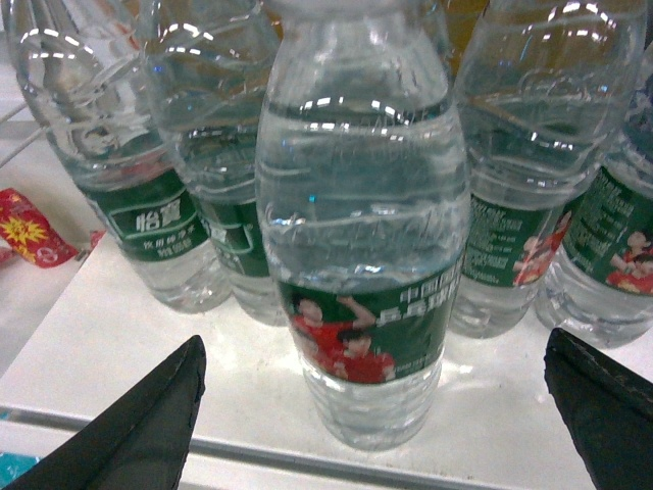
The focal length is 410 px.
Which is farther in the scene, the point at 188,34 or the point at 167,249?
the point at 167,249

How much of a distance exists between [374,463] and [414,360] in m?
0.109

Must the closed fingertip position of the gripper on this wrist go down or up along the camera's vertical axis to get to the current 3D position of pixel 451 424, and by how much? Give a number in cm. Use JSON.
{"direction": "down", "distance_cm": 7.1}

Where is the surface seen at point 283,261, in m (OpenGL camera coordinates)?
(-0.014, -0.002, -0.107)

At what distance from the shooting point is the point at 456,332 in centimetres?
25.5

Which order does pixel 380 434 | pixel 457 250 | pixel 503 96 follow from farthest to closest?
pixel 380 434 > pixel 503 96 > pixel 457 250

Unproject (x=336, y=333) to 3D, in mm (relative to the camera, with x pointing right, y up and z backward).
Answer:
(0, -23, -116)

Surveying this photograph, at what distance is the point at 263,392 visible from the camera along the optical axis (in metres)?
0.241

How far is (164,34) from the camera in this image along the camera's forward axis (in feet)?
0.490

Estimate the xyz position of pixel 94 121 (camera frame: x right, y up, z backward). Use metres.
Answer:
(-0.107, 0.058, -0.177)

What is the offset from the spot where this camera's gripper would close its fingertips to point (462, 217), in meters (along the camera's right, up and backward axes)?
(0.026, 0.033, -0.009)

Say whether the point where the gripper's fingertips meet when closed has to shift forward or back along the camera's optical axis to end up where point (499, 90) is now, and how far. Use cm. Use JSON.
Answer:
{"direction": "forward", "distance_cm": 4.4}

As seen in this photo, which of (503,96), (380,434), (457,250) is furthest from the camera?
(380,434)

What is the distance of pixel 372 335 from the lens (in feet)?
0.378

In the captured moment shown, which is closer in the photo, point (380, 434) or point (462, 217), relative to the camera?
point (462, 217)

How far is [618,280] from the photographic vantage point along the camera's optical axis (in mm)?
190

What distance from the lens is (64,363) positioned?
0.873ft

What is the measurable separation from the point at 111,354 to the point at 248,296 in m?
0.107

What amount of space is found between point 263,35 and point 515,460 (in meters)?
0.229

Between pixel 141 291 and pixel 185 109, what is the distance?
0.604 ft

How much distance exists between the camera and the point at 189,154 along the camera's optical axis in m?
0.173

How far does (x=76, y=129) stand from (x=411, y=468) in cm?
22.9

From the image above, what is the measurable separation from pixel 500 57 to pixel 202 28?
0.353ft

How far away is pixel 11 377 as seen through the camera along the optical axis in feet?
0.864

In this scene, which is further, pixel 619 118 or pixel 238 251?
pixel 238 251

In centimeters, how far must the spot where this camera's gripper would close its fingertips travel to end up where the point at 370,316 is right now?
0.9

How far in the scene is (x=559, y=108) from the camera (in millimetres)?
142
